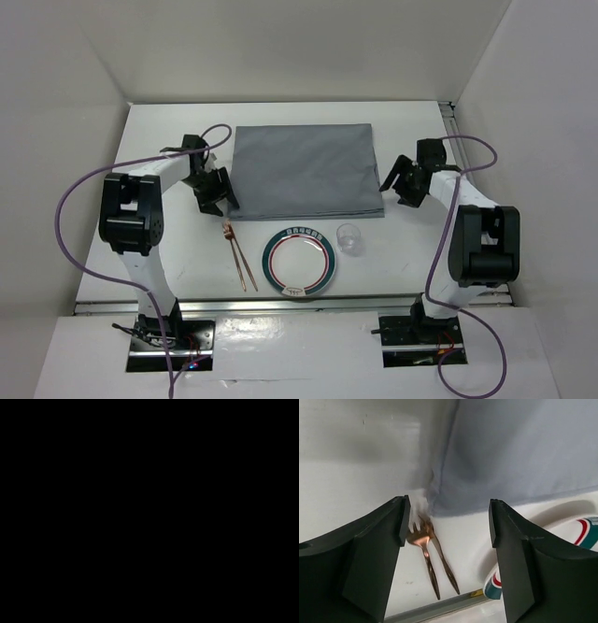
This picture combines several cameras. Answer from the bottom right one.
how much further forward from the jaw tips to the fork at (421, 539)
About 0.014 metres, forward only.
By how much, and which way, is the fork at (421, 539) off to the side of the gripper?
0.027 metres left.
